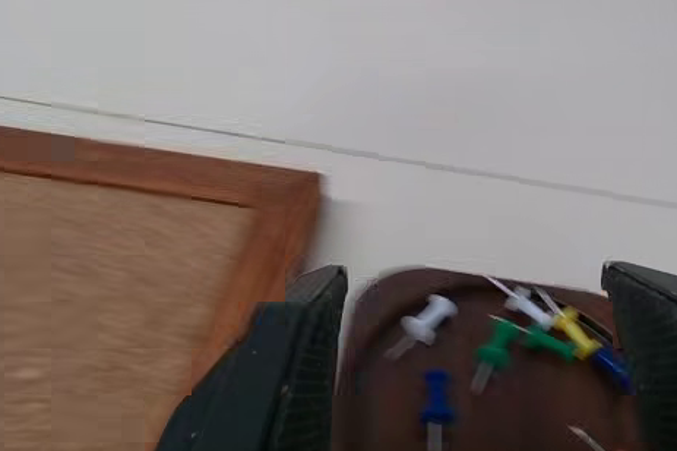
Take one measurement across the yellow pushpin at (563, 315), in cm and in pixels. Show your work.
Physical span ≈ 2.2 cm
Edge pixels: (548, 294), (590, 354)
Apparent span = √((590 - 548)² + (354 - 294)²) = 73 px
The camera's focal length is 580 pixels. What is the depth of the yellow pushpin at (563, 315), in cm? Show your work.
Depth = focal length · physical span / apparent span = 580 · 2.2 / 73 = 17.5 cm
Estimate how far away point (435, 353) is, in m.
0.164
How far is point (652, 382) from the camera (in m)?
0.083
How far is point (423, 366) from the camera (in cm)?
16.0
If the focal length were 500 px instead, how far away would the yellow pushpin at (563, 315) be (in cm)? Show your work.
Depth = focal length · physical span / apparent span = 500 · 2.2 / 73 = 15.1 cm
